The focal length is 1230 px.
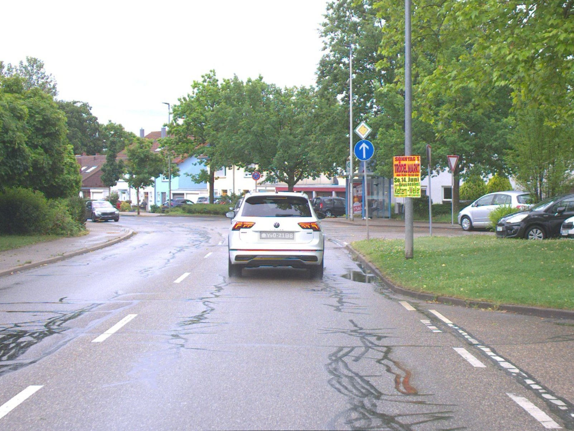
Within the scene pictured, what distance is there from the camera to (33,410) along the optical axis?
9019 mm

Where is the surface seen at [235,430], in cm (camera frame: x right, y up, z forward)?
(-34, -144, 827)

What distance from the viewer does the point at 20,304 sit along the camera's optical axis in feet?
59.4

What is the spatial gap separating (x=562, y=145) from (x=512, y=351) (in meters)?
25.3

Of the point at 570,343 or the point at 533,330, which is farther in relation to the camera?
the point at 533,330

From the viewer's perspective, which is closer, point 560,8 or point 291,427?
point 291,427

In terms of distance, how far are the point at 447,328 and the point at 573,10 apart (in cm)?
1051

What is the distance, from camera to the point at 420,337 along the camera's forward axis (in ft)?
45.9

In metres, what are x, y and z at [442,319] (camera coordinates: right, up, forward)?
(2.06, -1.36, 16.19)

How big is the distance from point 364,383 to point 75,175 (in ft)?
126

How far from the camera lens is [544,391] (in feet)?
33.8

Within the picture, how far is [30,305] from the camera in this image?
17.8 m

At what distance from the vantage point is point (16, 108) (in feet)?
114

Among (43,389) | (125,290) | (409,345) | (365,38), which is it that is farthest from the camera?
(365,38)

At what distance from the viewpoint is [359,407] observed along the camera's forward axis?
30.6 ft

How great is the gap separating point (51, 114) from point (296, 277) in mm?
18539

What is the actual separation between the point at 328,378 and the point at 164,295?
353 inches

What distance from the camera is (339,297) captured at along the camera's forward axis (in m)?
19.2

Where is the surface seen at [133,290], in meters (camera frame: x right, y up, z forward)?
(-2.52, -1.22, 20.21)

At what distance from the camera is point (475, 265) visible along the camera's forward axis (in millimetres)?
22687

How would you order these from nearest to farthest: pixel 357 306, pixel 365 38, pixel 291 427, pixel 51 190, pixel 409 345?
pixel 291 427 < pixel 409 345 < pixel 357 306 < pixel 51 190 < pixel 365 38

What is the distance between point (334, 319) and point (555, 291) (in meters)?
3.69

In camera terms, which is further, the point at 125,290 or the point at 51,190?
the point at 51,190
